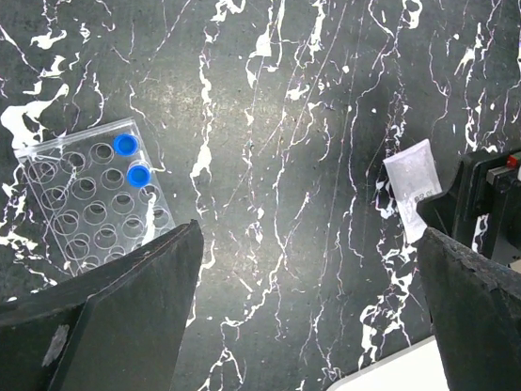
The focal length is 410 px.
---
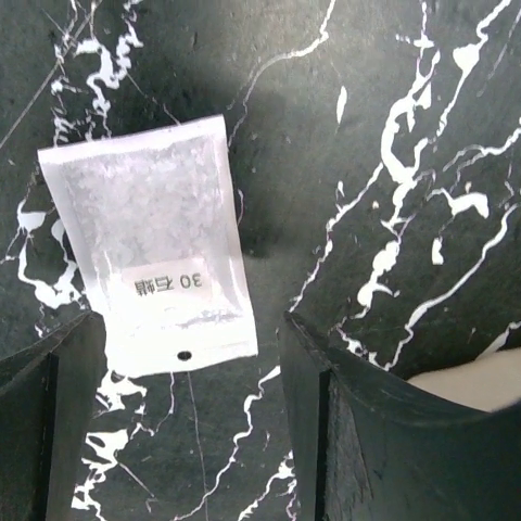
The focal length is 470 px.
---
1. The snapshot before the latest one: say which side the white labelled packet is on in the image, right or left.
Right
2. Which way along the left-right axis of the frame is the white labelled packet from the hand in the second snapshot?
Left
